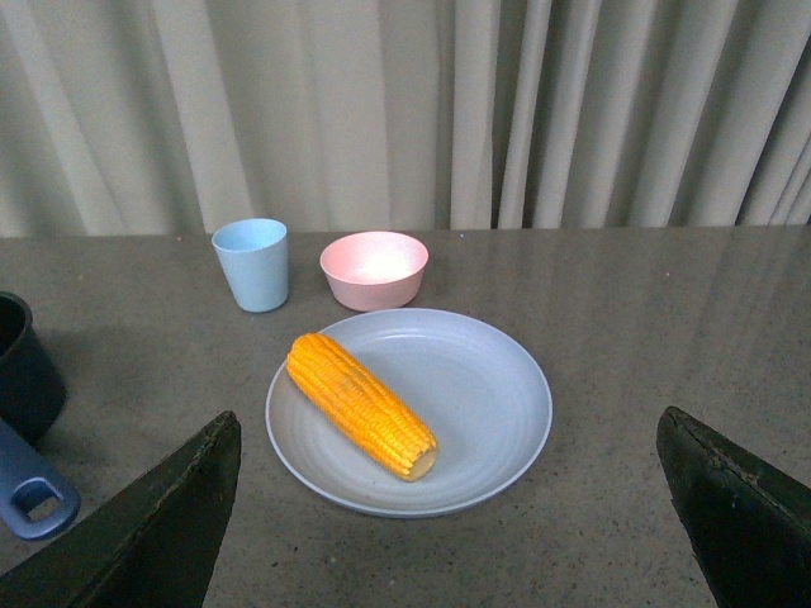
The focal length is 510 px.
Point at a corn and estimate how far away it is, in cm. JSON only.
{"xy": [361, 405], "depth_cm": 37.0}
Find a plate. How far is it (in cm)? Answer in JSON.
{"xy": [460, 373], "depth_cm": 45.8}
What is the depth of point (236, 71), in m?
0.615
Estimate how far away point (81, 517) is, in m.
0.343
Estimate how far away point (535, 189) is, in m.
0.708
